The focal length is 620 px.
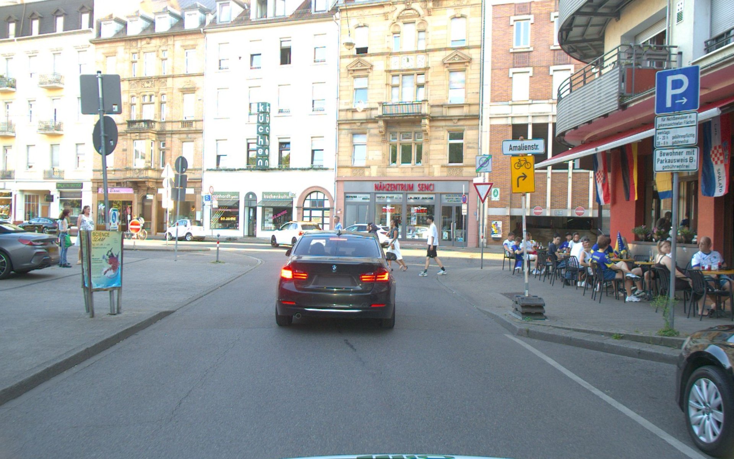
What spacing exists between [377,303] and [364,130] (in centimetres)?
3751

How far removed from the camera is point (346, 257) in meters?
8.62

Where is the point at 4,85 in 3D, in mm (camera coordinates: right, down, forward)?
(-34286, -12459, 57368)

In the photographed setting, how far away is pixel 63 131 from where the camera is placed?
181 feet

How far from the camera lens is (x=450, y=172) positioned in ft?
141

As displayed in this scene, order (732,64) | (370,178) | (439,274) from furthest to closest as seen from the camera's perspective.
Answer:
(370,178) → (439,274) → (732,64)

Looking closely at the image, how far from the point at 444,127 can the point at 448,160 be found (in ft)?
7.11

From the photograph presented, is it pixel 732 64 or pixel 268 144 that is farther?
pixel 268 144

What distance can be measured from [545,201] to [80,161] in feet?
133

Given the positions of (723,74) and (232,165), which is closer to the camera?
(723,74)

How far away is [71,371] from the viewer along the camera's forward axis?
656cm

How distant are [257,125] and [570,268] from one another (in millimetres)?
36409

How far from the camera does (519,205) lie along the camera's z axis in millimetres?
41498

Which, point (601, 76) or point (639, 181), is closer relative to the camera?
point (601, 76)

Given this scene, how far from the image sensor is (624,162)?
1579 cm

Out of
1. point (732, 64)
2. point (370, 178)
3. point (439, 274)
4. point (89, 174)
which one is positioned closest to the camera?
point (732, 64)

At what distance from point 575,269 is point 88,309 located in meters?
11.2

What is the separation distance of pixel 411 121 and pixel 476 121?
464 cm

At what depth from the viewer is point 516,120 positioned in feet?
136

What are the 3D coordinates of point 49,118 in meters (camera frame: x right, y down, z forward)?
(-29.39, -9.26, 56.01)

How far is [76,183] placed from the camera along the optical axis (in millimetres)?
54837

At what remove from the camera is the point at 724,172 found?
11902 millimetres

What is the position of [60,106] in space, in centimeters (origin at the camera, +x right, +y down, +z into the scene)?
(-2820, -1027, 5566)
